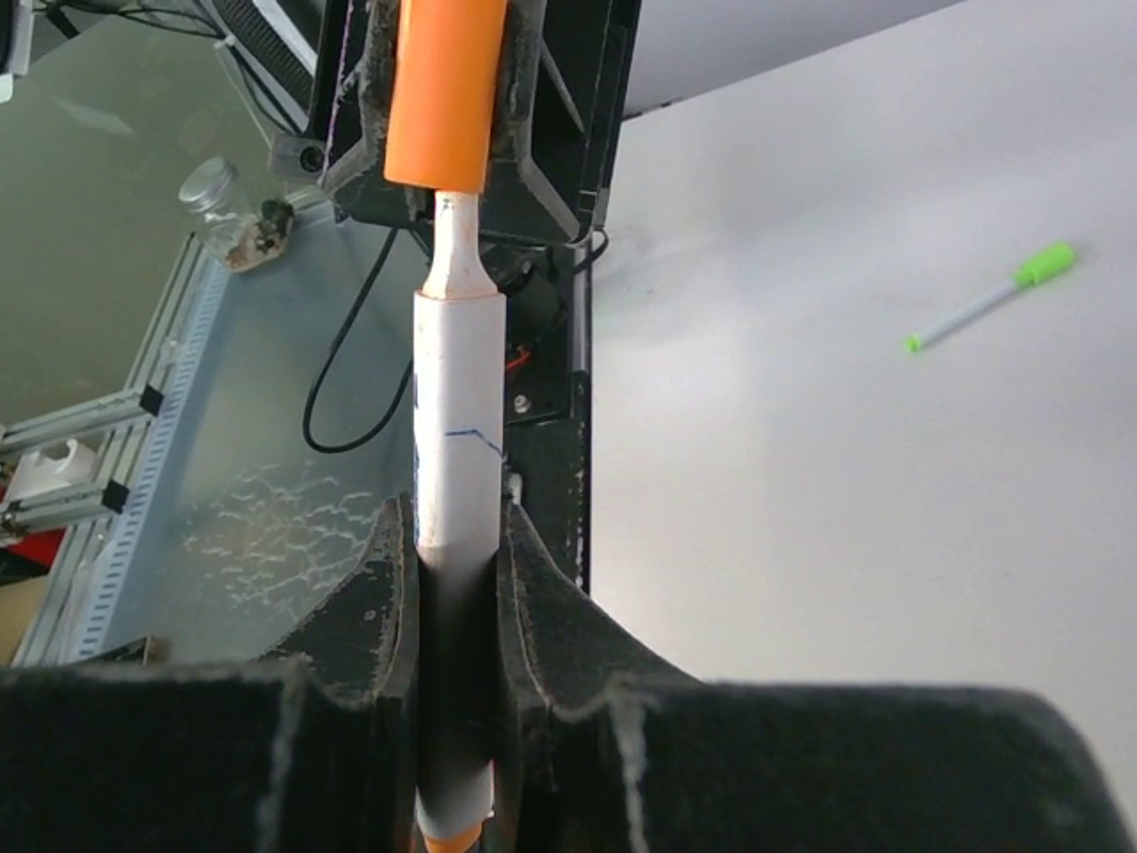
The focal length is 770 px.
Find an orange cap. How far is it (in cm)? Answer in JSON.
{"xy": [436, 128], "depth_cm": 9.6}
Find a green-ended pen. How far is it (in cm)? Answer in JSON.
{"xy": [1049, 265], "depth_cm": 46.3}
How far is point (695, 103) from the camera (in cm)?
71.1
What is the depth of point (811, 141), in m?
0.62
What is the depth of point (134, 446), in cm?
84.0
